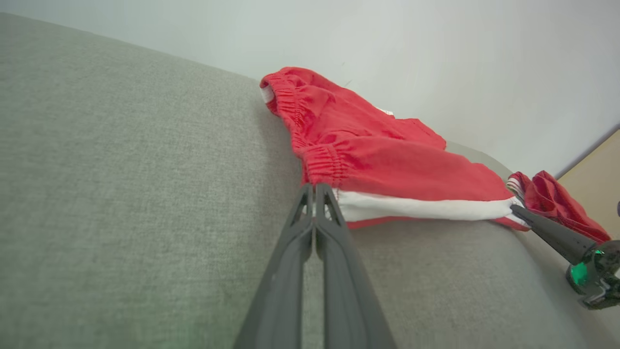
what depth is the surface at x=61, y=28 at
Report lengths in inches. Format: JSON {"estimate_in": 8.9}
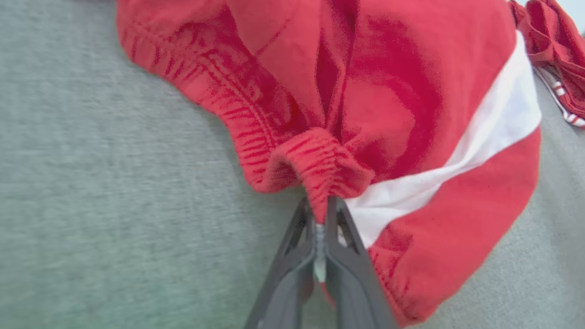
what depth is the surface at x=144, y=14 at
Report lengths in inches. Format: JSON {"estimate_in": 4.8}
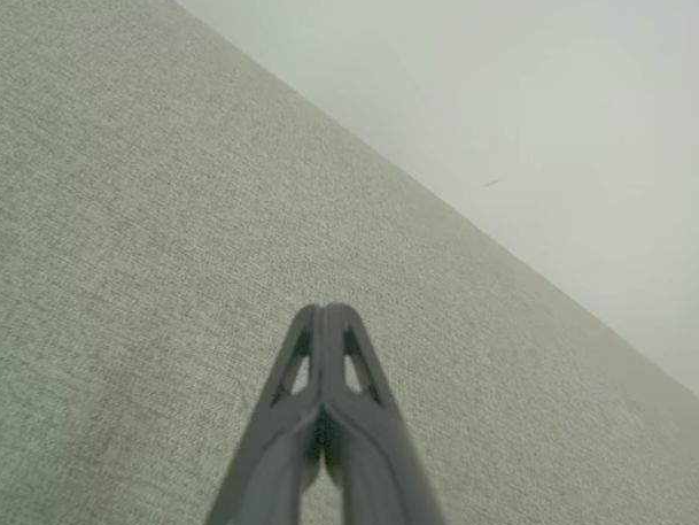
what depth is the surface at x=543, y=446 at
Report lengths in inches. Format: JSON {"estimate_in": 10.7}
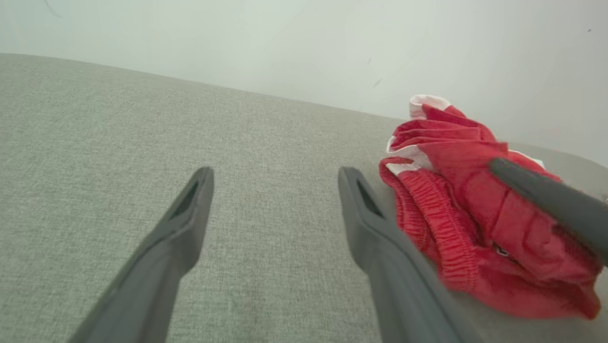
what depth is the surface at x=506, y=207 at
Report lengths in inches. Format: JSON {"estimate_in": 7.4}
